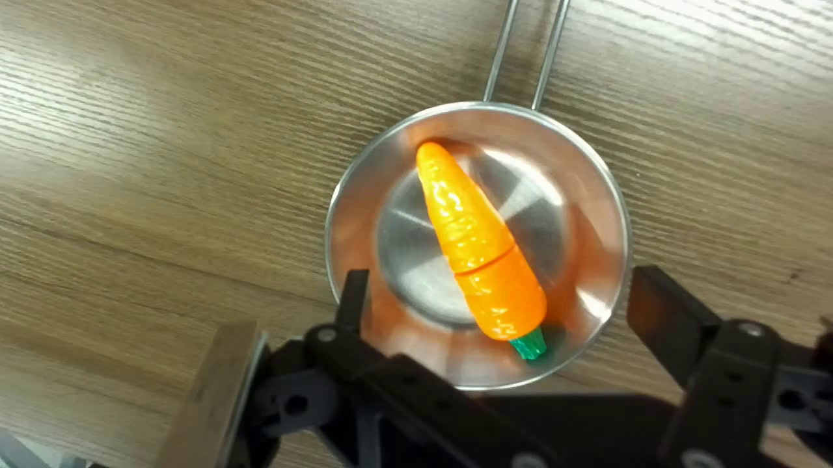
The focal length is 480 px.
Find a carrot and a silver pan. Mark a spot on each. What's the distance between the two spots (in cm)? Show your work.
Carrot: at (490, 267), depth ≈ 21.0 cm
Silver pan: at (542, 174), depth ≈ 22.8 cm
Gap across the image ≈ 5.1 cm
Depth gap = 22.8 - 21.0 = 1.8 cm
Straight-line distance = sqrt(gap across the image^2 + depth gap^2) = sqrt(5.1^2 + 1.8^2) = 5.4 cm
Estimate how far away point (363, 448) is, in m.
0.099
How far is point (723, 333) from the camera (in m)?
0.117
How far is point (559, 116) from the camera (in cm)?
22.8
